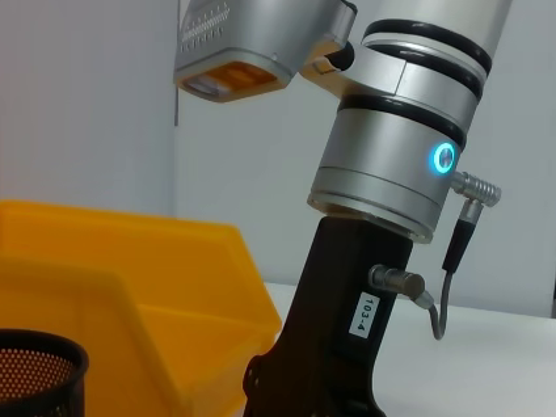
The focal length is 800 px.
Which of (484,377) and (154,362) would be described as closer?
(154,362)

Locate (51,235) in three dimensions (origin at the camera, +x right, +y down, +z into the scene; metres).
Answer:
(-0.156, 0.019, 0.550)

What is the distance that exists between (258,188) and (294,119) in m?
0.082

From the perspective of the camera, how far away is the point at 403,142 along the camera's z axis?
31.0 centimetres

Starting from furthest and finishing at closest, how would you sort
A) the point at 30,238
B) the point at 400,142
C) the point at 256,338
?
the point at 30,238 → the point at 256,338 → the point at 400,142

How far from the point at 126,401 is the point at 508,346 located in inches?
15.31

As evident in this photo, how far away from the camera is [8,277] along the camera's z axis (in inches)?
16.16

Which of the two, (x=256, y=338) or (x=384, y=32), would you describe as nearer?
(x=384, y=32)

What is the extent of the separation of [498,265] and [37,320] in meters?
0.509

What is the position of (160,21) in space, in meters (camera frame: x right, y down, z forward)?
(-0.118, -0.187, 0.806)

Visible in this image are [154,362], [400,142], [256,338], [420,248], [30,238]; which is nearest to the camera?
[400,142]

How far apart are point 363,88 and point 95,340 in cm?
18.8

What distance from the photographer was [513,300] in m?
0.789

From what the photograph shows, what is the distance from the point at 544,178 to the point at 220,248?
0.390 m

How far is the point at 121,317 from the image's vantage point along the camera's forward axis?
15.29 inches

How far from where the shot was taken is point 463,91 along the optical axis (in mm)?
317

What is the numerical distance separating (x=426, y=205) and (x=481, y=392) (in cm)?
30.6

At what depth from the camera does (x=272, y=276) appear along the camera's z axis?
85.9 centimetres

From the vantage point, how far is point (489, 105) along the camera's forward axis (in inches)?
30.18

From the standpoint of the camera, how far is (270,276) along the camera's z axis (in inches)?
33.85

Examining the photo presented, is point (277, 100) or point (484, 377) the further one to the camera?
point (277, 100)

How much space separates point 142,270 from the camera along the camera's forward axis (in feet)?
1.734

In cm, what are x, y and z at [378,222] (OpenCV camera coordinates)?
(3.9, 0.5, 31.0)
